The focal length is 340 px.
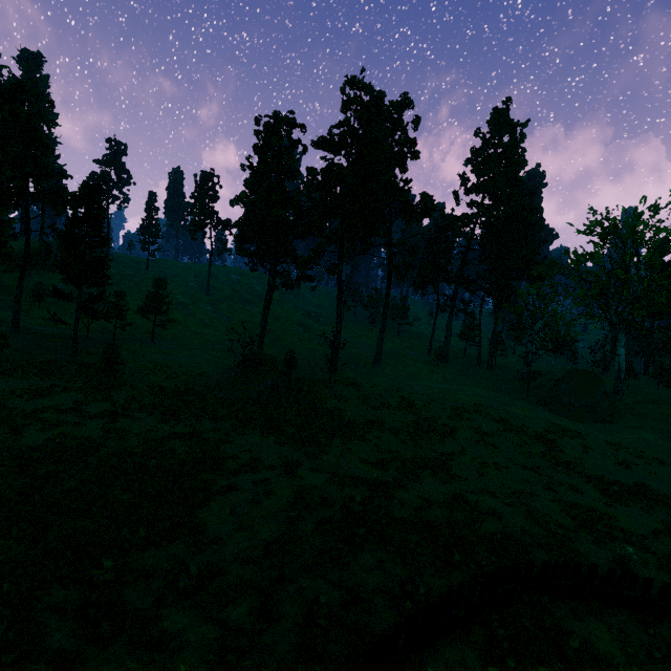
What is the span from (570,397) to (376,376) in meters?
21.9

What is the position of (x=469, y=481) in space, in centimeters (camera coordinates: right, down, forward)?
(772, 845, 1938)

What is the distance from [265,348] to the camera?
5038 centimetres

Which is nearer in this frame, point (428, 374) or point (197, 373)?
point (197, 373)

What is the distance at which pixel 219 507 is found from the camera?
514 inches

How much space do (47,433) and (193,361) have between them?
22.4m

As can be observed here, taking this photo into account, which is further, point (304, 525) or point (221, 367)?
point (221, 367)

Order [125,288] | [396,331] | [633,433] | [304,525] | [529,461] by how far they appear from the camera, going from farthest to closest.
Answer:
[396,331]
[125,288]
[633,433]
[529,461]
[304,525]

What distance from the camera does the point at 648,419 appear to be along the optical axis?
112ft

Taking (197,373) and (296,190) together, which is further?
(296,190)

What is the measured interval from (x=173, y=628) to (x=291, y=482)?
7.64 m

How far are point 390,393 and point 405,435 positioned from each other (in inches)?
439

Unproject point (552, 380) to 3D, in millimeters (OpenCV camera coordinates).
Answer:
(32003, 6587, 49594)

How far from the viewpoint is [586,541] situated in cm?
1440

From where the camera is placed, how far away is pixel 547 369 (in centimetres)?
6006

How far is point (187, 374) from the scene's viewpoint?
3500 cm

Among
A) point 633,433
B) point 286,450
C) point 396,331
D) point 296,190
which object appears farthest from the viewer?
point 396,331

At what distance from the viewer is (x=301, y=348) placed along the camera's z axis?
5466cm

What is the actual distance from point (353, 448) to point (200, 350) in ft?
104

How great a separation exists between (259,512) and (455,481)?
38.6 ft

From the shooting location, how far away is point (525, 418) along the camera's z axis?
32.9m

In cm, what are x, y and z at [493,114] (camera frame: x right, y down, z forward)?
(2559, -3579, 5441)

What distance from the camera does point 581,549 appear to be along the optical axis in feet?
43.7
